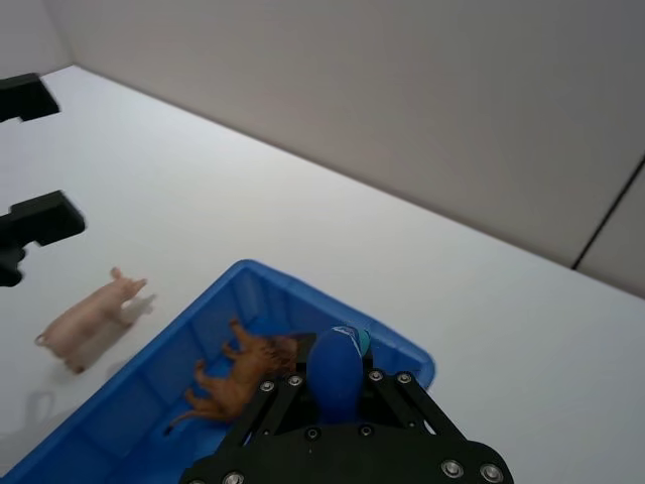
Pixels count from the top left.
In this photo, of pixel 282,395 and pixel 555,89, the one closer to the camera is pixel 282,395.
The estimated distance from pixel 54,142 to pixel 555,89 is 65.7 centimetres.
Pixel 62,83 and pixel 248,359 sit about 69.4 centimetres from each other.
Relative to the camera, pixel 62,83 sits at a depth of 71.8 centimetres.
Seen from the camera, of pixel 498,52 and pixel 54,142 the further one is pixel 54,142.
In this image, the depth of pixel 308,329 is roughly 32.9 centimetres.
Pixel 308,329 and pixel 282,395 sit about 18.9 centimetres from each other.
